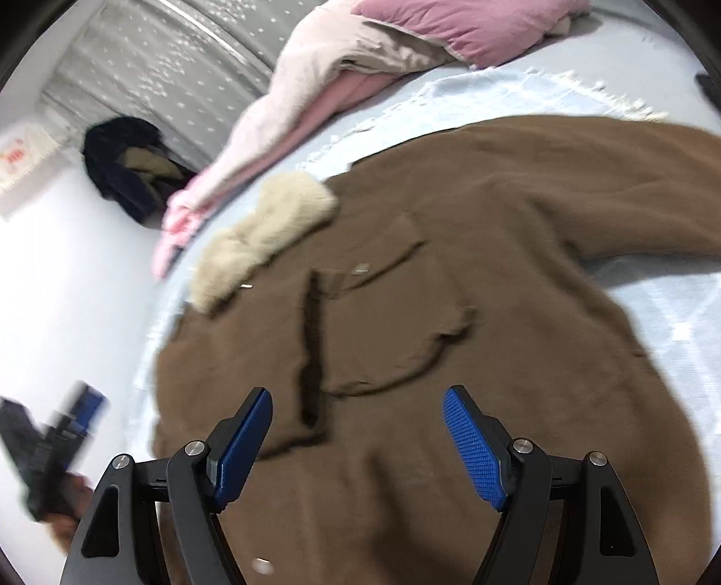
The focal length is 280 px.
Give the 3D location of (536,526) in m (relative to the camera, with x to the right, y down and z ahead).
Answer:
(0.039, 0.051, 0.037)

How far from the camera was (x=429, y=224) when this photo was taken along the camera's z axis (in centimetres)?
21.6

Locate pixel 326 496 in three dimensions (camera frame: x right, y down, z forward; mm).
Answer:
(-23, 132, 150)

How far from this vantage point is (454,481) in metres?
0.12

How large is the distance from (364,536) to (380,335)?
0.14 metres

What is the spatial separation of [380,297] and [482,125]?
190 mm

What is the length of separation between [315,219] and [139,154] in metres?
1.74

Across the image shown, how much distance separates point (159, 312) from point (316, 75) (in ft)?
2.24

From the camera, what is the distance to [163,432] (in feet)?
0.95

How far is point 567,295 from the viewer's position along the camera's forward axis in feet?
0.41

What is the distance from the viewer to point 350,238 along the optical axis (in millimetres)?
271

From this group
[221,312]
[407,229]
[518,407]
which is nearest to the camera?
[518,407]

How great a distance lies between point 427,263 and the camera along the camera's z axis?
202mm

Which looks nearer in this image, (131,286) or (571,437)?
(571,437)

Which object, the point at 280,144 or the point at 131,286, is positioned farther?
the point at 131,286

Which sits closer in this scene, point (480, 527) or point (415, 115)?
point (480, 527)

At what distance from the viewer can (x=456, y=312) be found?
0.546 feet

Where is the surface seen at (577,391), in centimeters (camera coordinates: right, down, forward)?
(10.5, 4.5, 10.2)

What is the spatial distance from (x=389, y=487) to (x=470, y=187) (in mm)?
213

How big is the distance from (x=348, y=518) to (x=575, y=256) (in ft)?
0.69

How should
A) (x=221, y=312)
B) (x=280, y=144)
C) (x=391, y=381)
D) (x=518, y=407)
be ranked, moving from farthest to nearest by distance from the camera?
1. (x=280, y=144)
2. (x=221, y=312)
3. (x=391, y=381)
4. (x=518, y=407)

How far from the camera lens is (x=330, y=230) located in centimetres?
29.5

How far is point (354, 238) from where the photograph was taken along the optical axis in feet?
0.88
